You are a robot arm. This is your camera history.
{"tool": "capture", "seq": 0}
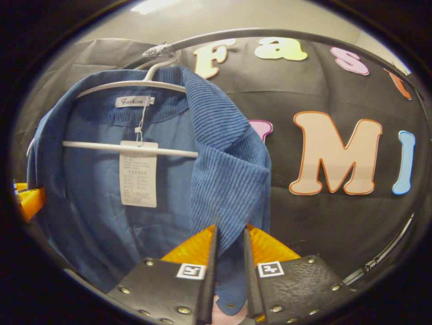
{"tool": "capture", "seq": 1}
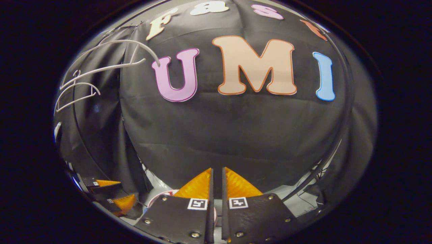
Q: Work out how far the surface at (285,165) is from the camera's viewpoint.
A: 552 mm
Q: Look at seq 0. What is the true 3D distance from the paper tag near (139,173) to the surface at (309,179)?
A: 465 mm
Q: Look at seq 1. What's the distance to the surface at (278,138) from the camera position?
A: 490 mm
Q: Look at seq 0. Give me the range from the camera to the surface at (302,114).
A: 363 mm
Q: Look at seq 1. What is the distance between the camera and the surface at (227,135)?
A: 533 mm
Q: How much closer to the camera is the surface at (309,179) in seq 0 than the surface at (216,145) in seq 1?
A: 171 mm
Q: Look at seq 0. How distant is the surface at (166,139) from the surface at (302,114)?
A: 401 mm
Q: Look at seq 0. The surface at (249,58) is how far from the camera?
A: 481 mm
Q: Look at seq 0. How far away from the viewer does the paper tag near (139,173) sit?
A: 154 mm
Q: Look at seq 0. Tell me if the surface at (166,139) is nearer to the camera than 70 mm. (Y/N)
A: N
